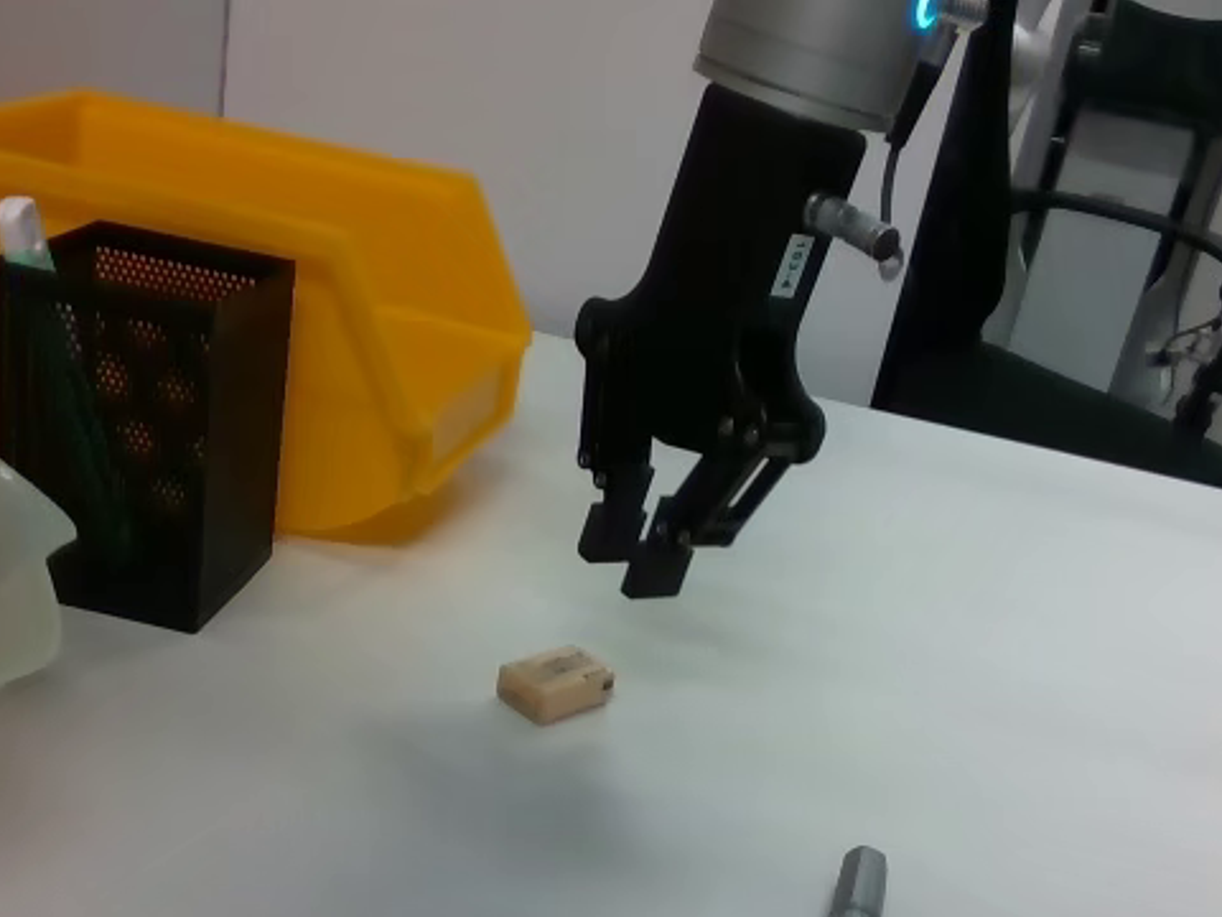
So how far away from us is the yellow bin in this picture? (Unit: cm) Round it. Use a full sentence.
The photo places the yellow bin at a depth of 65cm.
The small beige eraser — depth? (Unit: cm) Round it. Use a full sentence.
From the viewpoint of this photo, the small beige eraser is 48cm away.
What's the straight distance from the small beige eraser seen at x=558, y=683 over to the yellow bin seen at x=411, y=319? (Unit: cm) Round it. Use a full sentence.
The distance from the small beige eraser seen at x=558, y=683 to the yellow bin seen at x=411, y=319 is 23cm.
